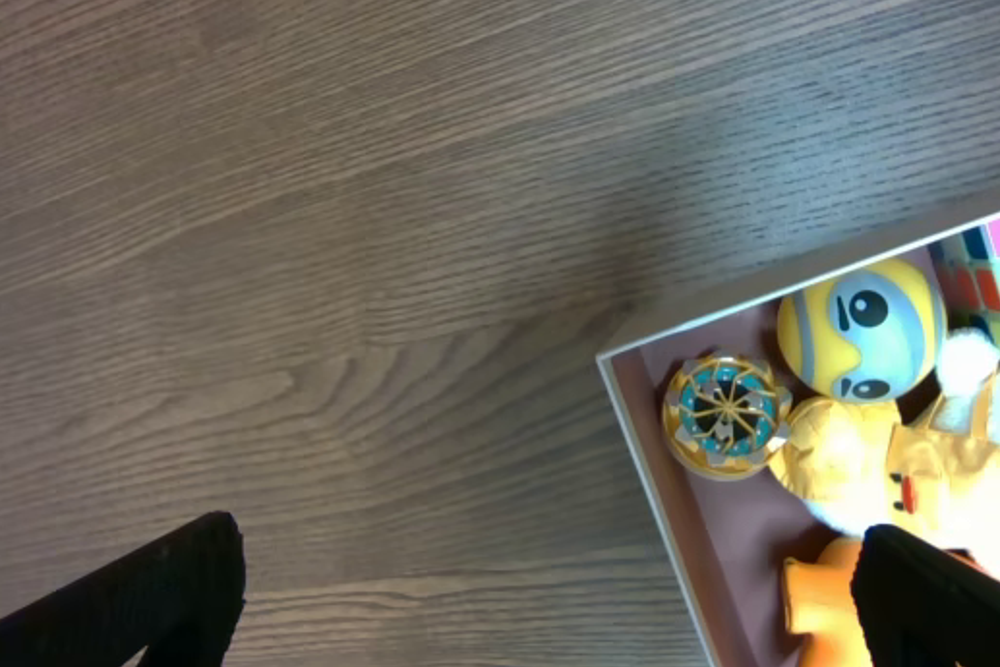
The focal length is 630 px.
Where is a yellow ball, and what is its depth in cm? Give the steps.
Pixel: (863, 321)
Edge pixels: (843, 274), (887, 398)
Apparent size = sqrt((887 - 843)^2 + (398 - 274)^2) = 132 px
Real size: about 4.8 cm
Distance = focal length * real size / apparent size = 630 * 4.8 / 132 = 22.9 cm
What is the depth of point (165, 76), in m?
0.335
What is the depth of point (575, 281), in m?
0.297
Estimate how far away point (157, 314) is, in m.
0.356
